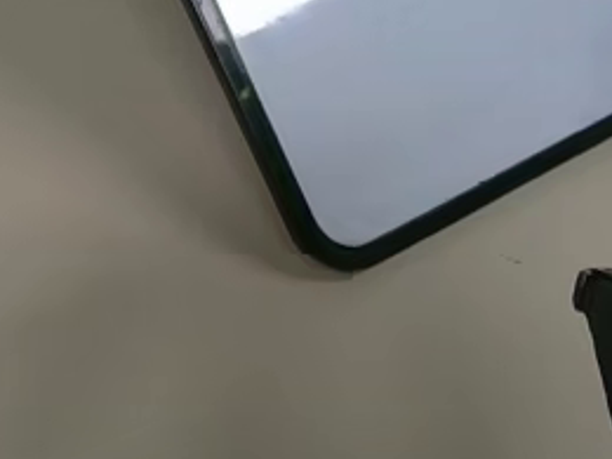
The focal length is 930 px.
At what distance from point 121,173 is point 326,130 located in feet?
0.14

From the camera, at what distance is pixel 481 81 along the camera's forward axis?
199mm

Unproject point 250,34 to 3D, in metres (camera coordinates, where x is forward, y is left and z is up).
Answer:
(0.181, 0.011, 0.038)

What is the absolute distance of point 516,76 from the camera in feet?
0.66

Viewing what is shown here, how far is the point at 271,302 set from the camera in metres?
0.18

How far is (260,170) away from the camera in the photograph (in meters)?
0.18

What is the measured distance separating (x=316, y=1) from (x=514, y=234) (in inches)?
2.44

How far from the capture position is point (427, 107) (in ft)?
0.64

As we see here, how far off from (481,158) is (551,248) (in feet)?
0.07

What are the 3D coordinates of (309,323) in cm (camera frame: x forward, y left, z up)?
(17.6, 0.0, -1.8)

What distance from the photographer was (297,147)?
0.18m

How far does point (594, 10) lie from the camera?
0.695ft

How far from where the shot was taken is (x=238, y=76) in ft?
0.59

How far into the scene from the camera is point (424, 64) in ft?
0.64

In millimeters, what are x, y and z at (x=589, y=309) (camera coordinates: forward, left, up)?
(109, -32, -9)
